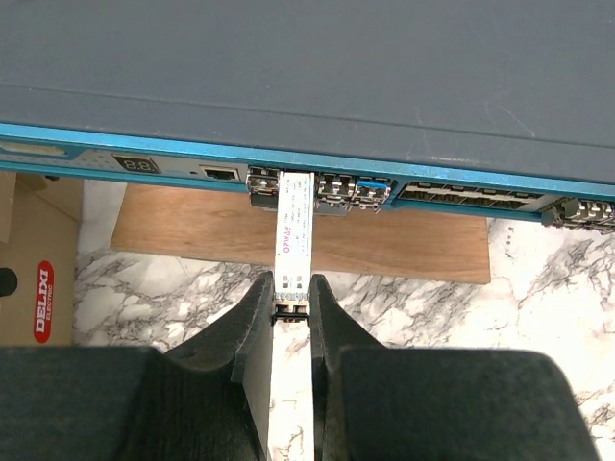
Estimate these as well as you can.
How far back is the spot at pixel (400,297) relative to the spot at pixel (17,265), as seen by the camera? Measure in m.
0.112m
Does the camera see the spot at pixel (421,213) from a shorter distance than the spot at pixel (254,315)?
nope
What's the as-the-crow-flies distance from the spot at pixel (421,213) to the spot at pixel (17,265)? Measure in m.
0.412m
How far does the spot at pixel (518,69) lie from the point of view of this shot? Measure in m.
0.157m
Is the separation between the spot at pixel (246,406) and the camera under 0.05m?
nope
